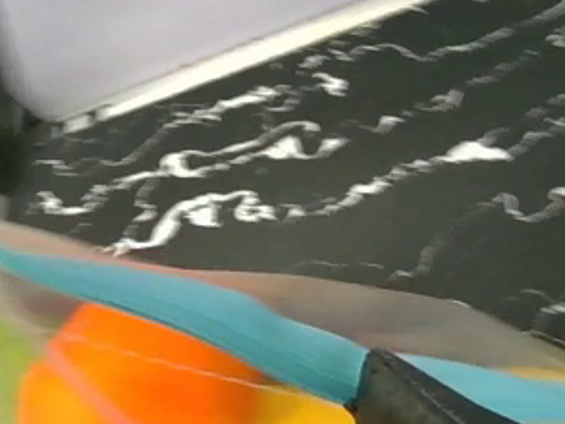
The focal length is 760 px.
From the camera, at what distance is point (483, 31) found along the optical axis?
43.9 cm

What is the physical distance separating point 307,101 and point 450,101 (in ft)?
0.28

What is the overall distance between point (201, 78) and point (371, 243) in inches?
7.29

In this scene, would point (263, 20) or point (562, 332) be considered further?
point (263, 20)

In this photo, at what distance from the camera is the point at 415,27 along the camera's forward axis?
1.510ft

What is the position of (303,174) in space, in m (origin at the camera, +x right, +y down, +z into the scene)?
(0.011, -0.021, 0.443)

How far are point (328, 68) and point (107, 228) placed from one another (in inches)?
6.79

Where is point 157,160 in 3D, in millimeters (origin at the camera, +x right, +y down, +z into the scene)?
(-83, -34, 496)

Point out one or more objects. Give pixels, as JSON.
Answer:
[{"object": "zip strip", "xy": [189, 297]}]

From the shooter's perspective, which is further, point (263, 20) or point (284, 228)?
point (263, 20)

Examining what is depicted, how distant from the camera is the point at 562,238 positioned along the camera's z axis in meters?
0.37

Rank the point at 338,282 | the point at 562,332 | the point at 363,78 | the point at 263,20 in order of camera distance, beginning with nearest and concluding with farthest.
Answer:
the point at 562,332 → the point at 338,282 → the point at 363,78 → the point at 263,20

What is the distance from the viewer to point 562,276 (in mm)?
358

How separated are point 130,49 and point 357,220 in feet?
0.82

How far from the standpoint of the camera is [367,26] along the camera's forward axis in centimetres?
47.7

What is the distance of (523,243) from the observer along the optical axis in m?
0.37

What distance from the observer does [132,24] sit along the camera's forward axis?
54.2 centimetres

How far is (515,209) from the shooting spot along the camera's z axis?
0.38 metres
